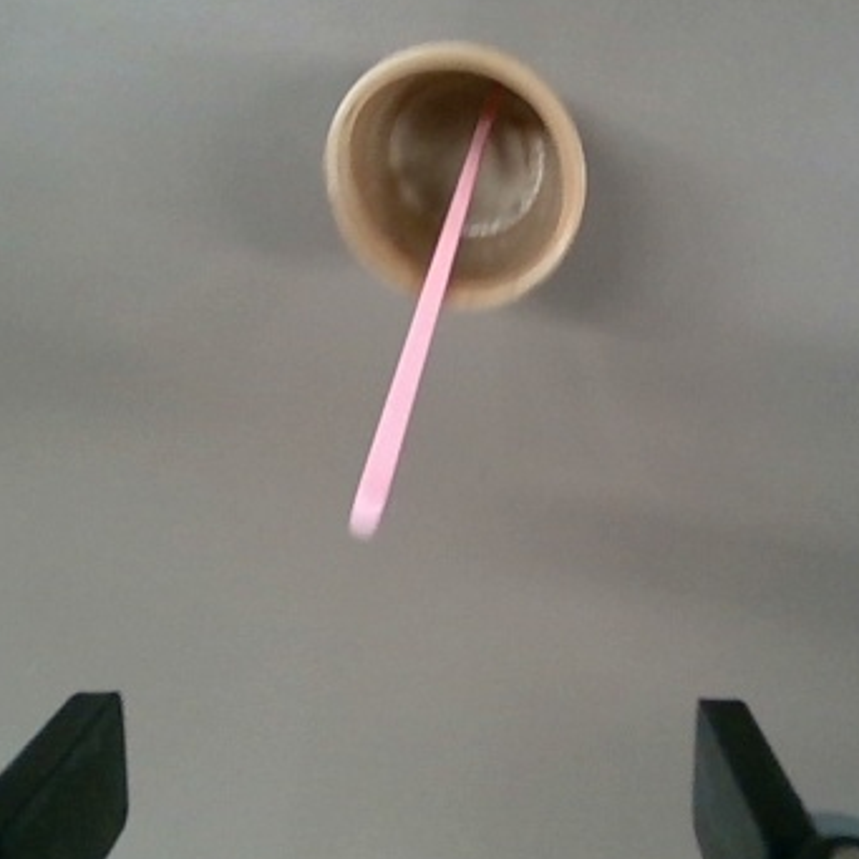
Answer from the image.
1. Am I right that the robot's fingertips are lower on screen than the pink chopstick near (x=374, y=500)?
Yes.
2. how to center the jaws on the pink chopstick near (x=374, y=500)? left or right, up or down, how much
Left by 1.7 cm, up by 1.4 cm.
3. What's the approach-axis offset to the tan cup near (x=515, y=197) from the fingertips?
27.0 cm.
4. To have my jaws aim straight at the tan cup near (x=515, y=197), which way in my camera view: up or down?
Up.
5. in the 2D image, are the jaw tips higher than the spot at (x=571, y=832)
Yes.
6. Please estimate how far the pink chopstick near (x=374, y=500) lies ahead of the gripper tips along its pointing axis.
9.5 cm.
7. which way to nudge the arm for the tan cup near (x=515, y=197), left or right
Right.
